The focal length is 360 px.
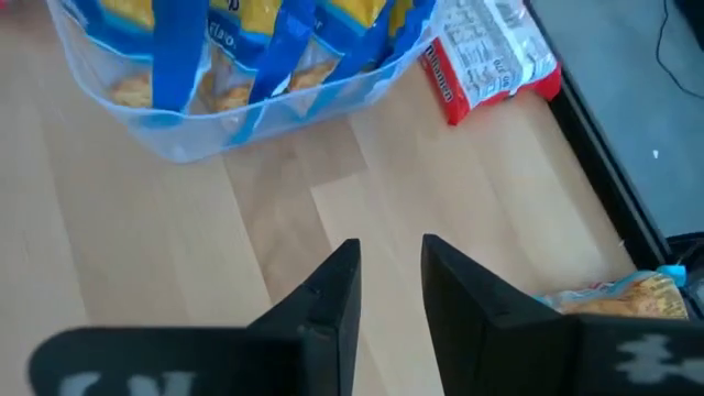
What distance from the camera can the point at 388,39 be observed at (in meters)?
0.211

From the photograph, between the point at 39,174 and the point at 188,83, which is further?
the point at 39,174

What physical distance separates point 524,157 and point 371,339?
191mm

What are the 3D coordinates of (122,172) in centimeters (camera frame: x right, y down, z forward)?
(-13.6, -1.6, 21.2)

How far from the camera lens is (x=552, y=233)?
275 millimetres

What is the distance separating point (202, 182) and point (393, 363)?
16.0 cm

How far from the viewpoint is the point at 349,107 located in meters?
0.255

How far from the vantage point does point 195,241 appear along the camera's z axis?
8.24 inches

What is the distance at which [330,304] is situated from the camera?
67 millimetres

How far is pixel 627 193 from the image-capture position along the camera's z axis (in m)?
0.291

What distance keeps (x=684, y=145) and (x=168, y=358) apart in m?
1.700

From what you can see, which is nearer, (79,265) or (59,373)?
(59,373)

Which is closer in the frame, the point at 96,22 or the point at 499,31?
the point at 96,22

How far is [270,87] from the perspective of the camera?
202mm

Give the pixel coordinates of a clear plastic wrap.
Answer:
(275,105)

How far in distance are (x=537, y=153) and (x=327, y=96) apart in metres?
0.188

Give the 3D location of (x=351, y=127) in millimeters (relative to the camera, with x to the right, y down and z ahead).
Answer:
(1, -52, 261)

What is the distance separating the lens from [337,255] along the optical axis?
9.2 cm
